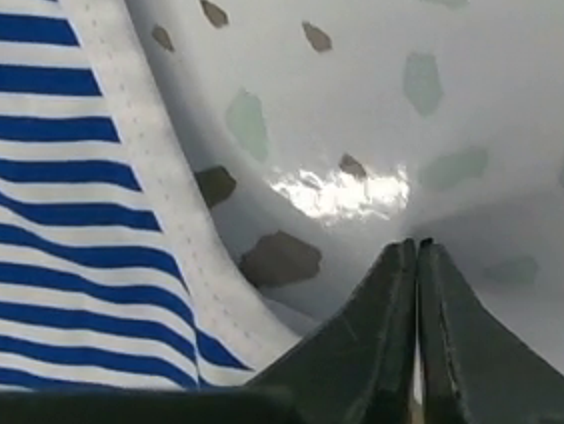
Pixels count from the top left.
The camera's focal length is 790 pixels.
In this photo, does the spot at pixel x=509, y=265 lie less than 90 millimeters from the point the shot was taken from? No
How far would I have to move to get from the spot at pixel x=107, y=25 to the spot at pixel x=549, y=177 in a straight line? Approx. 84 millimeters
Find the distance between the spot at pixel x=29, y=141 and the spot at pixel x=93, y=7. Approx. 33 millimeters
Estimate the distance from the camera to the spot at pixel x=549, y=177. Approx. 135 millimeters
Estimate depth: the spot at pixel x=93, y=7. Approx. 146 millimeters
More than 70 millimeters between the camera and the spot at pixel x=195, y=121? Yes
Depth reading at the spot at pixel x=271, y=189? Approx. 155 millimeters
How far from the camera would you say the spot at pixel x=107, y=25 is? Approx. 147 millimeters
